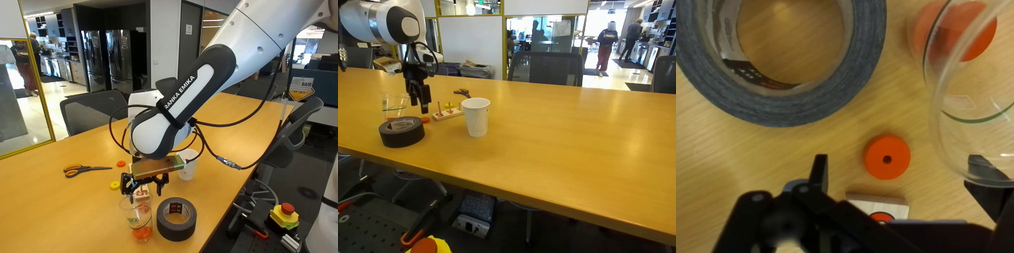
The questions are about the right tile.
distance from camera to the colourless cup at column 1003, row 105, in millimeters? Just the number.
205
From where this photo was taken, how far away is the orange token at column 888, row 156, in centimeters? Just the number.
20.7
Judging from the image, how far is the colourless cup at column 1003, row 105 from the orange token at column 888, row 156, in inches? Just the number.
4.0
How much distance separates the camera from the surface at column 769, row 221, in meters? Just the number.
0.103
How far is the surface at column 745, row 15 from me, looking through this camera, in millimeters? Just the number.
183
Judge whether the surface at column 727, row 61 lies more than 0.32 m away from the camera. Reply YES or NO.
NO.
